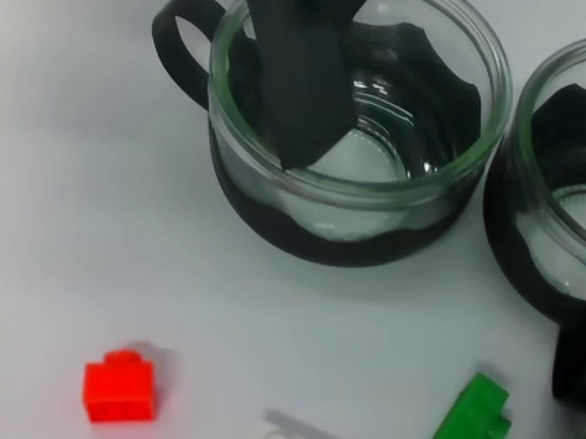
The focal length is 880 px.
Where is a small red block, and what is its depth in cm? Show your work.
Location: (117, 384)
Edge pixels: (84, 386), (154, 386)
Span in the image = 154 - 84 = 70 px
True span ≈ 1.6 cm
Depth = focal length × true span / span in the image = 880 × 1.6 / 70 = 20.1 cm
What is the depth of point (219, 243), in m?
0.241
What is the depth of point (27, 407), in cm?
21.3
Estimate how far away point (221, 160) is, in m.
0.230
